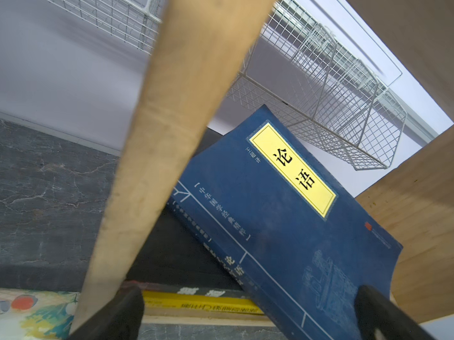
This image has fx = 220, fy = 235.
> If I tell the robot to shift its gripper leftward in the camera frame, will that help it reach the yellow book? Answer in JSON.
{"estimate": "yes"}
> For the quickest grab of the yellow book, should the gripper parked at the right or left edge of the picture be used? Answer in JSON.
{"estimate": "left"}
